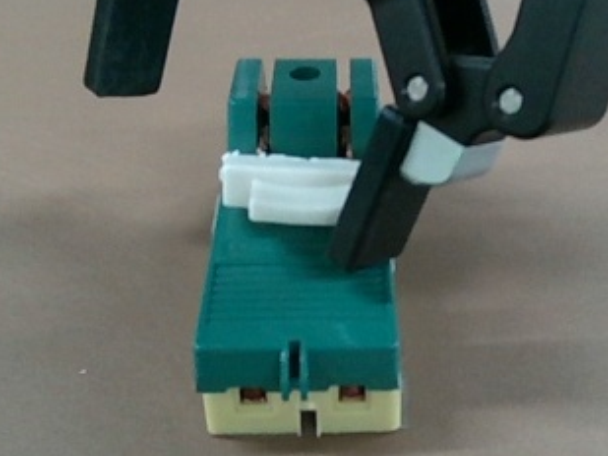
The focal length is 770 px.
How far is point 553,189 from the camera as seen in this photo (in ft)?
0.83

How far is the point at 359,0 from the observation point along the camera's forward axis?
15.63 inches

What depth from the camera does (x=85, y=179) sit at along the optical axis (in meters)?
0.27

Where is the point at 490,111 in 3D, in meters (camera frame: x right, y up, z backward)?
(0.035, 0.022, -0.140)

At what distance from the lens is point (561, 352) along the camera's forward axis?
0.19 meters

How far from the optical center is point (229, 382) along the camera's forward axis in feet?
0.53

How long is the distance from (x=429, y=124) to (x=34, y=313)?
0.412ft

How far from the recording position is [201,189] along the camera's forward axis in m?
0.26

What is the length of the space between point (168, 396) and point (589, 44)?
0.407 feet

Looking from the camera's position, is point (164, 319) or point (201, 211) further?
point (201, 211)

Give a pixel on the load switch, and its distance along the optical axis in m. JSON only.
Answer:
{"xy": [304, 309], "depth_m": 0.166}

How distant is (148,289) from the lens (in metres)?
0.22

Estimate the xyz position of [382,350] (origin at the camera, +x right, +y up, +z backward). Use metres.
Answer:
(0.017, -0.026, -0.158)

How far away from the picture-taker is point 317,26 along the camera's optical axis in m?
0.37

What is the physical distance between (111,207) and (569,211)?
0.15 metres

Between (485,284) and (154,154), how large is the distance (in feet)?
0.43

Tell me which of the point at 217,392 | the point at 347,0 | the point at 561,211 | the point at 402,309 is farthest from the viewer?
the point at 347,0

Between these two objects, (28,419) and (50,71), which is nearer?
(28,419)
